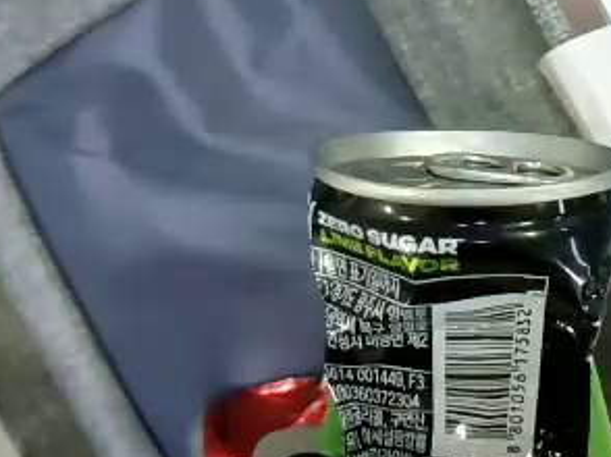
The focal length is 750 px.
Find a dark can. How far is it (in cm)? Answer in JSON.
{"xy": [464, 250], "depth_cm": 9.7}
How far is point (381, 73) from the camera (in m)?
0.276
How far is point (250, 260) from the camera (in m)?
0.280
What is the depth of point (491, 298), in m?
0.099
